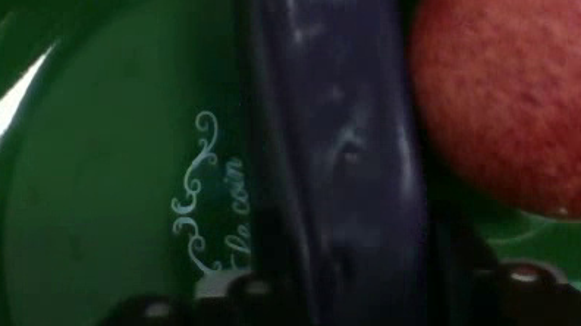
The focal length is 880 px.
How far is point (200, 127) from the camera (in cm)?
23.4
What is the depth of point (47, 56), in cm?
23.7
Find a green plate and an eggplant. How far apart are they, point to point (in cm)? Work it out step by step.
Green plate: at (37, 115), depth ~ 23.6 cm
Eggplant: at (335, 144), depth ~ 18.5 cm
Difference across the image ~ 7.3 cm
Depth difference = 23.6 - 18.5 = 5.1 cm
Distance = sqrt(difference across the image**2 + depth difference**2) = sqrt(7.3**2 + 5.1**2) = 8.9 cm
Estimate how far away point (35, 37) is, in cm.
23.7
